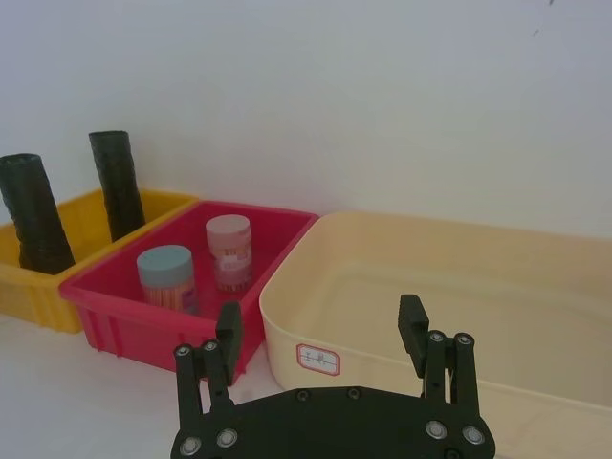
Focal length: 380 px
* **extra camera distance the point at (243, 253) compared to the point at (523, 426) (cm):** 20.2
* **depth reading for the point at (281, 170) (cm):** 48.9
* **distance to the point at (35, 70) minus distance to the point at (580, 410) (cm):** 36.2
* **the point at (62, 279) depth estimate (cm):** 34.7
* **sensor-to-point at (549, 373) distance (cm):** 32.9
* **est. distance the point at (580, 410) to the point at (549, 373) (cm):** 14.4
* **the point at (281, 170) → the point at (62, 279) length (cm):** 27.1
